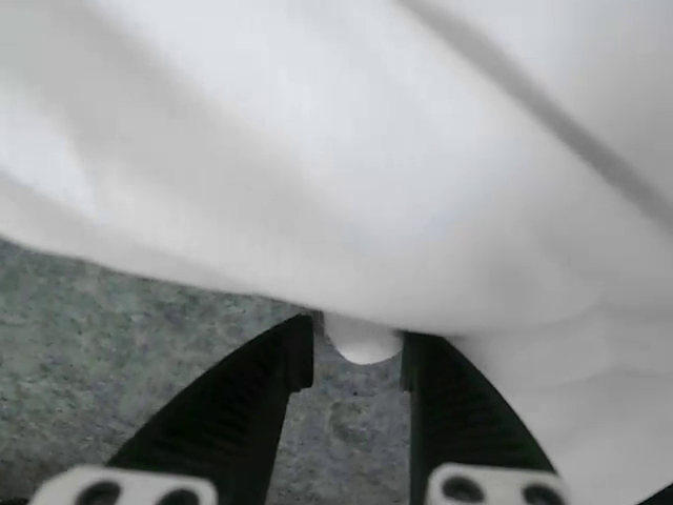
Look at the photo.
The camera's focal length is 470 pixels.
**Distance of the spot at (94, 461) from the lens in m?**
The distance from the camera to the spot at (94, 461) is 0.169 meters.

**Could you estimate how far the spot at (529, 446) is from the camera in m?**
The camera sees the spot at (529, 446) at a depth of 0.086 meters.

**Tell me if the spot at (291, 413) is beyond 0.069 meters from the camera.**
yes

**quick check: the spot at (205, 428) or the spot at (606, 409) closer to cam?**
Between the spot at (606, 409) and the spot at (205, 428), the nearer to the camera turns out to be the spot at (205, 428).

